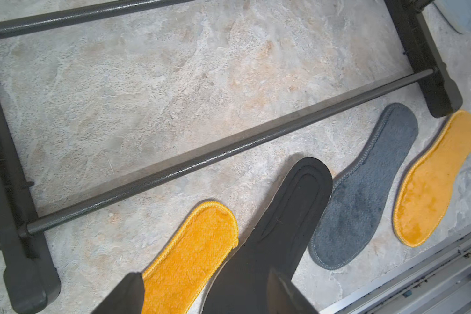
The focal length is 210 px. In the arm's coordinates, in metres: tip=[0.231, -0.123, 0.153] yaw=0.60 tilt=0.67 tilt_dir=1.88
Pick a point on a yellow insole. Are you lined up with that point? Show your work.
Yellow insole: pixel (175, 279)
Where the gripper would land if lowered straight down: (177, 231)
Error right in the image ~ -0.001 m
Error up in the image ~ -0.044 m
Image right, in the arm's axes = (cos(yaw), sin(yaw)) = (cos(0.60), sin(0.60)) = (0.825, 0.565)
Image up, in the arm's axes = (-sin(yaw), cos(yaw)) = (-0.565, 0.825)
Move = error right * image right + error up * image up = -0.001 * (0.825, 0.565) + (-0.044) * (-0.565, 0.825) = (0.024, -0.037) m
Goal = tip + move = (0.231, -0.123) + (0.024, -0.037) = (0.255, -0.160) m
Distance to move = sqrt(0.024**2 + (-0.037)**2) = 0.044 m
Lined up (within 0.02 m)? 0.044 >= 0.02, so no
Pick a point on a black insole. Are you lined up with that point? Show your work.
Black insole: pixel (235, 310)
Where the gripper would land if lowered straight down: (177, 231)
Error right in the image ~ 0.065 m
Error up in the image ~ -0.079 m
Image right, in the arm's axes = (cos(yaw), sin(yaw)) = (cos(0.60), sin(0.60)) = (0.825, 0.565)
Image up, in the arm's axes = (-sin(yaw), cos(yaw)) = (-0.565, 0.825)
Move = error right * image right + error up * image up = 0.065 * (0.825, 0.565) + (-0.079) * (-0.565, 0.825) = (0.098, -0.028) m
Goal = tip + move = (0.231, -0.123) + (0.098, -0.028) = (0.329, -0.151) m
Distance to move = sqrt(0.098**2 + (-0.028)**2) = 0.102 m
Lined up (within 0.02 m)? 0.102 >= 0.02, so no
